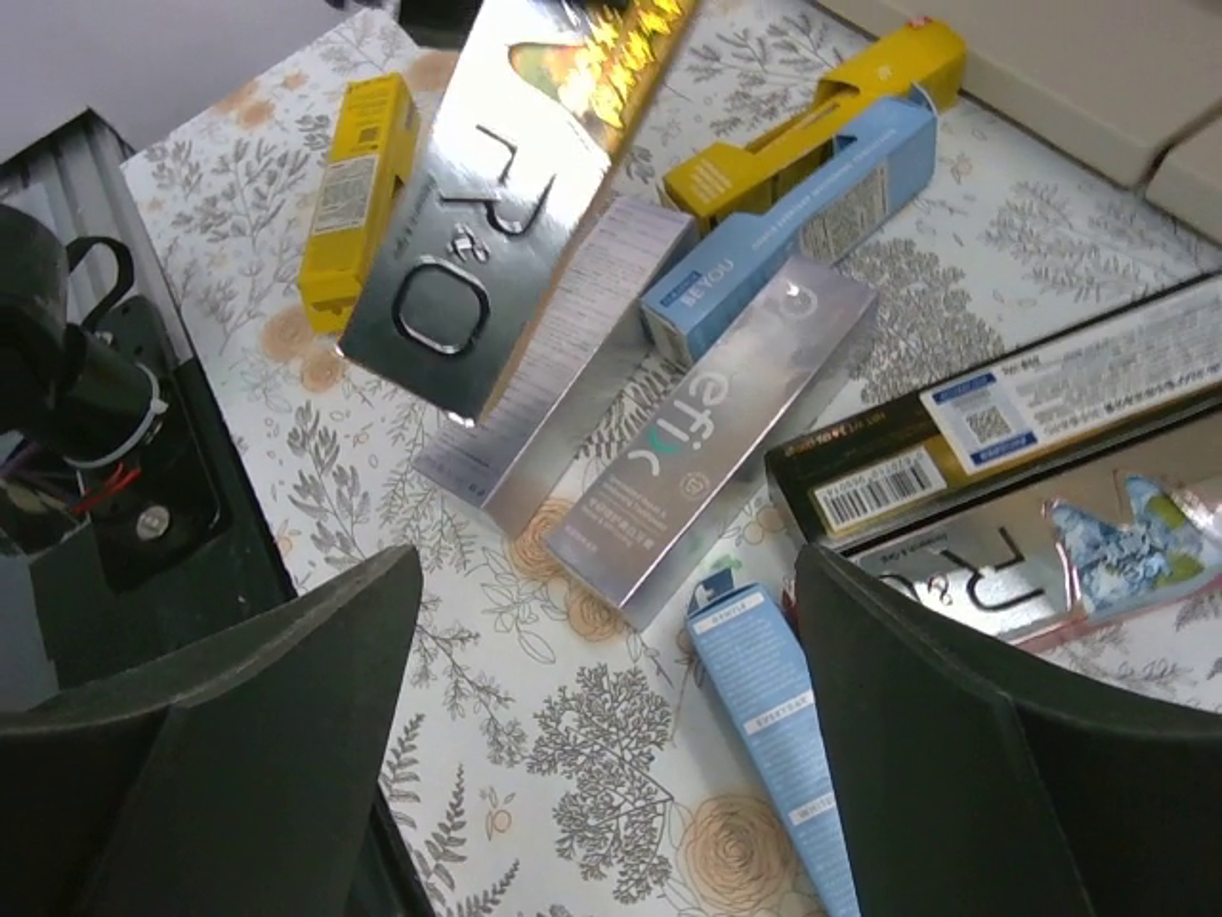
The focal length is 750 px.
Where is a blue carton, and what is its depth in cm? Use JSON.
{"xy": [881, 163], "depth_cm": 33.5}
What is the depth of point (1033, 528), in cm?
25.1
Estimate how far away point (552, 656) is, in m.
0.31
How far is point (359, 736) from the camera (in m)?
0.12
